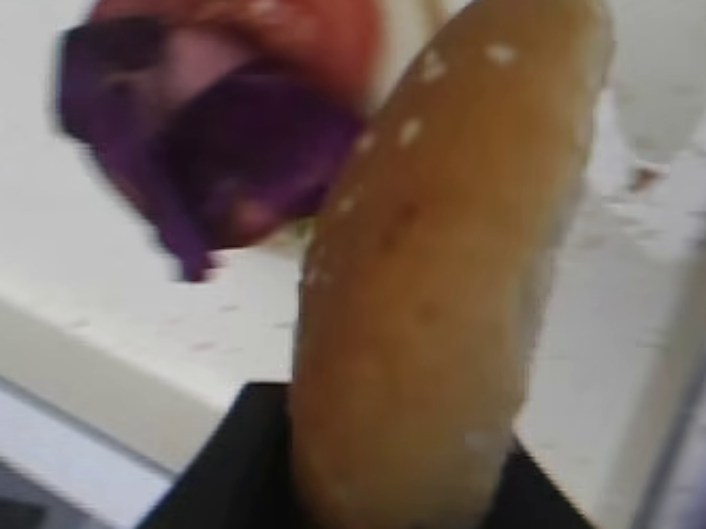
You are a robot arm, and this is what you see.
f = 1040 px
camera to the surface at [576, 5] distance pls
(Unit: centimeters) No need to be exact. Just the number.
9
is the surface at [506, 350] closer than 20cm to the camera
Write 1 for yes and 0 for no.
1
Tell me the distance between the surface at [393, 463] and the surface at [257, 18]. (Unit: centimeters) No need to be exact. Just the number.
16
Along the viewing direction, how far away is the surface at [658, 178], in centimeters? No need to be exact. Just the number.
23
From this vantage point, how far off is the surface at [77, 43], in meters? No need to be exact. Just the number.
0.23
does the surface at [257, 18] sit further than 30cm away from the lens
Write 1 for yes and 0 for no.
0
